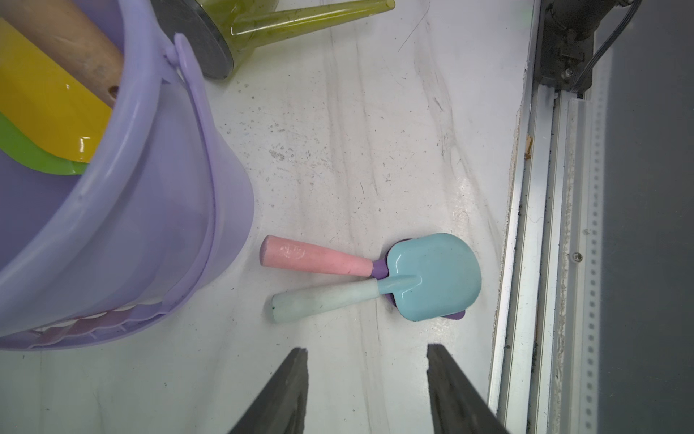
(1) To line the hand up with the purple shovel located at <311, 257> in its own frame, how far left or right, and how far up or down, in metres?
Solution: Go 0.040m left and 0.034m down.
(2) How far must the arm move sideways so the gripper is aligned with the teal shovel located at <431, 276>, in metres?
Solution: From here, 0.069m right.
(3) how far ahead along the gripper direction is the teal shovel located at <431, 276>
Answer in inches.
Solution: 4.7in or so.
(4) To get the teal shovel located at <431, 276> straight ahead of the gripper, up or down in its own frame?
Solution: The gripper should go down.
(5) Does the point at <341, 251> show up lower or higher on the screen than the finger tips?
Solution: In the photo, the point at <341, 251> appears higher than the finger tips.
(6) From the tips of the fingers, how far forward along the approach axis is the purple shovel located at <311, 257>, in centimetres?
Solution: The purple shovel located at <311, 257>: 10.9cm.
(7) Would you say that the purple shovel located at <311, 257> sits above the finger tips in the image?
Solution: Yes.
